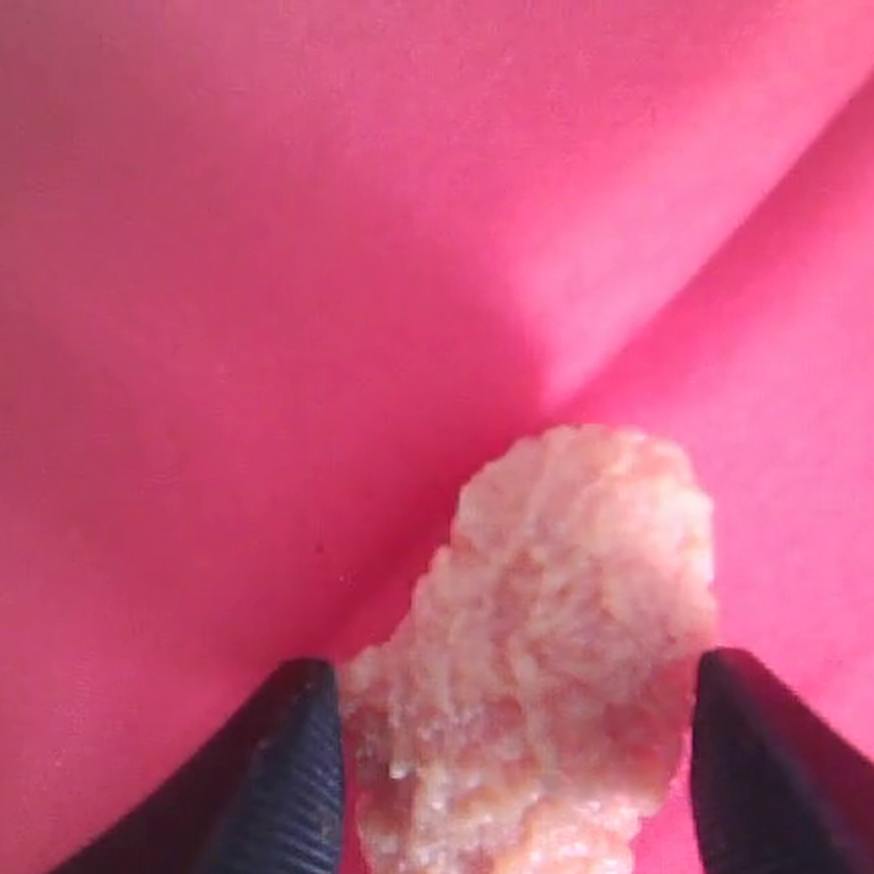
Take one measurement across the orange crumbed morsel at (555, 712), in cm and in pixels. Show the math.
Real size ≈ 4.0 cm
Endpoints: (359, 657), (681, 748)
Size in pixels = √((681 - 359)² + (748 - 657)²) = 335 px
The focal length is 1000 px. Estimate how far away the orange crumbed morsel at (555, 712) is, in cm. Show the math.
Distance = focal length · real size / size in pixels = 1000 · 4.0 / 335 = 11.9 cm
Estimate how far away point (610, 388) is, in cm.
13.7
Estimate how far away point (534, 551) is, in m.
0.12
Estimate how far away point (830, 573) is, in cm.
14.1
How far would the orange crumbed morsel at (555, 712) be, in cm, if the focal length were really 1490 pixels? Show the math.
Distance = focal length · real size / size in pixels = 1490 · 4.0 / 335 = 17.8 cm
